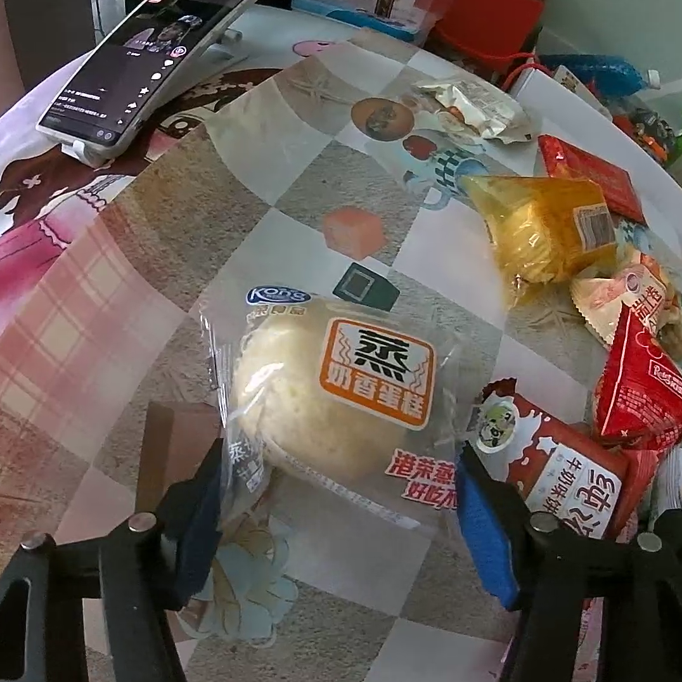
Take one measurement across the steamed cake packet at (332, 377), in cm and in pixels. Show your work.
Physical span ≈ 5.2 cm
Edge pixels: (325, 486), (337, 300)
Apparent span = √((337 − 325)² + (486 − 300)²) = 186 px
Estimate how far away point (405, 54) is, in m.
0.252
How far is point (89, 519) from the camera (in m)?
0.101
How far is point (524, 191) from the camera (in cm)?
15.7
